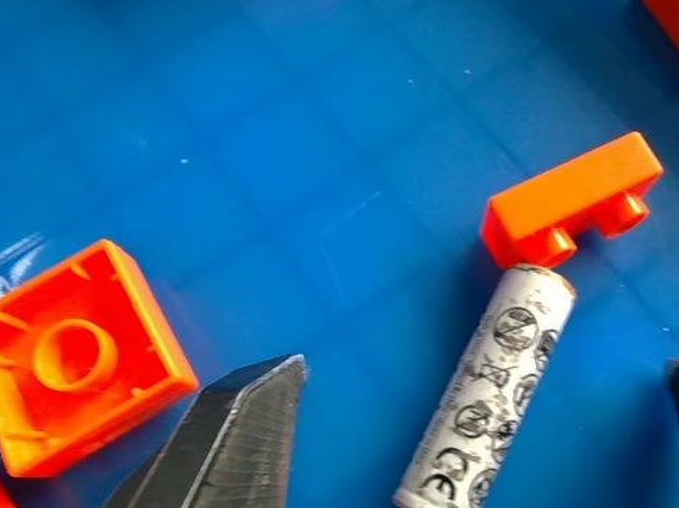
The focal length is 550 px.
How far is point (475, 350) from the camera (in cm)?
9.8
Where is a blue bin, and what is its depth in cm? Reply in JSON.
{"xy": [311, 164], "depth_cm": 12.7}
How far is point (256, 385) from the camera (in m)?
0.080
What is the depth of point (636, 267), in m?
0.115
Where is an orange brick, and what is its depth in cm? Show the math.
Pixel: (571, 200)
Endpoints: (487, 248), (661, 167)
Size in the image = sqrt((661 - 487)^2 + (248 - 167)^2) = 192 px
True size: about 3.6 cm
Depth = focal length * true size / size in the image = 550 * 3.6 / 192 = 10.3 cm
